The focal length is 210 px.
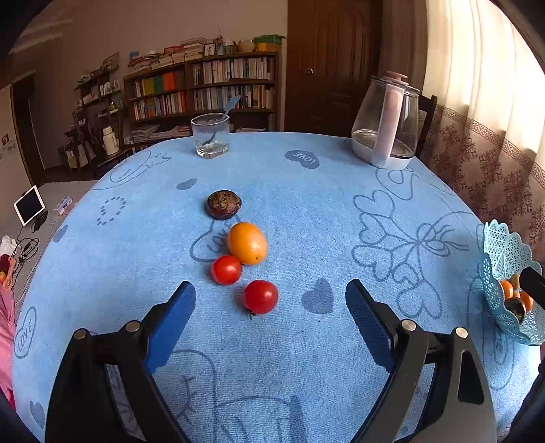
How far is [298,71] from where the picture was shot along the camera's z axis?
1.480m

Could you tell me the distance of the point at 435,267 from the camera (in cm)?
19.1

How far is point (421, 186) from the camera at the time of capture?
32.3 cm

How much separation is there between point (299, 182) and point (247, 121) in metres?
1.710

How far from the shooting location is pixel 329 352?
0.451ft

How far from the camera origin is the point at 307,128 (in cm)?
181.8

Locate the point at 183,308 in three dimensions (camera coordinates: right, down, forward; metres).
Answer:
(-0.044, 0.042, 0.093)

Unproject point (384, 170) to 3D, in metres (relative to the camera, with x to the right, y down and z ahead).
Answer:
(0.227, -0.107, 0.363)

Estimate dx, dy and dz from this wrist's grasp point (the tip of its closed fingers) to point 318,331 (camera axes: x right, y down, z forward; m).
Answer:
(0.039, 0.052, 0.022)

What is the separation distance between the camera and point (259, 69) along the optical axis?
1.376m

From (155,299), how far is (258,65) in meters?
1.817

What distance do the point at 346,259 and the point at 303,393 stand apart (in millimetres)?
139

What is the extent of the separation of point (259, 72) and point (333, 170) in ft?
5.179

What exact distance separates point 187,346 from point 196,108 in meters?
2.017

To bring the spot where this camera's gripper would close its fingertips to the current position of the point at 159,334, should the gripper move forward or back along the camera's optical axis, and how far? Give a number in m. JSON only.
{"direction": "back", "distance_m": 0.063}

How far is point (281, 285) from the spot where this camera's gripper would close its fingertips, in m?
0.059

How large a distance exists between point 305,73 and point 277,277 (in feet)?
6.285

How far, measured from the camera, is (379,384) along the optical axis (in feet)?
0.364

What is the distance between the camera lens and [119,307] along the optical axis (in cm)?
15.0

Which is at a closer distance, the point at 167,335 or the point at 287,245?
the point at 167,335

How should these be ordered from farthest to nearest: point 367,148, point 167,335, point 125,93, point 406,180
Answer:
point 125,93 > point 367,148 > point 406,180 > point 167,335

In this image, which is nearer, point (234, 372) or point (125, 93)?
point (234, 372)

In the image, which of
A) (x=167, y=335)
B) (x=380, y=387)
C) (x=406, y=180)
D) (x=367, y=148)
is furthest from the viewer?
(x=367, y=148)

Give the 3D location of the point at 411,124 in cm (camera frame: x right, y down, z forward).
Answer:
(29.0, -20.5, 32.4)

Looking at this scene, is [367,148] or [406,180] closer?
[406,180]

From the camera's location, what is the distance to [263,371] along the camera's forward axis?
127 mm

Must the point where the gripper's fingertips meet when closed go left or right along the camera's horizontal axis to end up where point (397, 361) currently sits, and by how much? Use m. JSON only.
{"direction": "right", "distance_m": 0.044}
